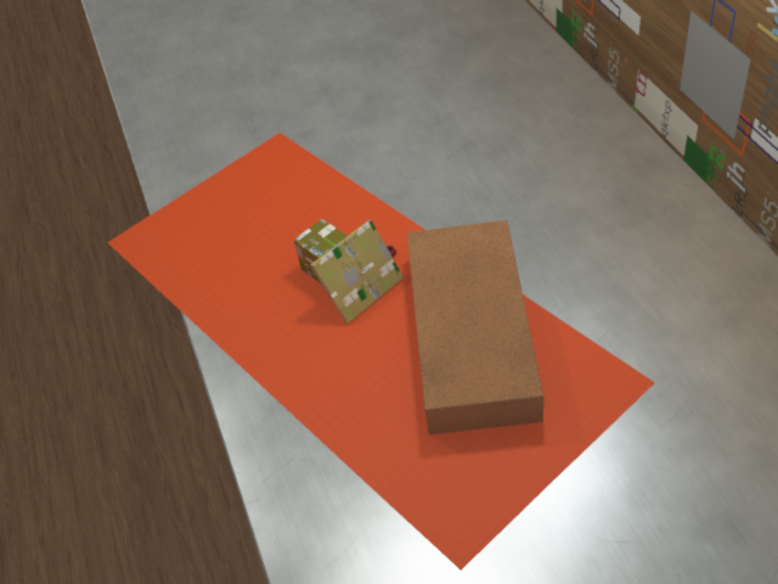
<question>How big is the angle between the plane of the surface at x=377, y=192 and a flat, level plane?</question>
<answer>1 deg</answer>
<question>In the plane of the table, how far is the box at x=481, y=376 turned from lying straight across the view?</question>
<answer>87 deg</answer>
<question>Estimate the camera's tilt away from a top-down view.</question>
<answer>42 deg</answer>
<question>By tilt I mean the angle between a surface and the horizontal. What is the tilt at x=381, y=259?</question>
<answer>58 deg</answer>
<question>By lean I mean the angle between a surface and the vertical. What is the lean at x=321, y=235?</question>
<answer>90 deg</answer>
